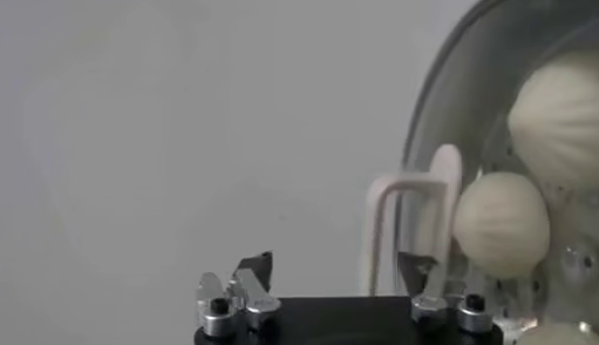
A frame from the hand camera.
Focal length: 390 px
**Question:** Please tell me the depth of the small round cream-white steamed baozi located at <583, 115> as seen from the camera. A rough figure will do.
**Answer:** Roughly 19 centimetres.

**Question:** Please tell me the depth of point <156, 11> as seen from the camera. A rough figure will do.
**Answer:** Roughly 50 centimetres.

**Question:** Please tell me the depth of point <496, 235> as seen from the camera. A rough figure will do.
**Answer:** Roughly 26 centimetres.

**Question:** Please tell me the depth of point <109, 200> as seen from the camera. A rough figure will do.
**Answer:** Roughly 54 centimetres.

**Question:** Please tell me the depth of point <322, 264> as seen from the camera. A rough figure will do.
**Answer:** Roughly 55 centimetres.

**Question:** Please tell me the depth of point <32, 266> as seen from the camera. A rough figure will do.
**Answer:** Roughly 55 centimetres.

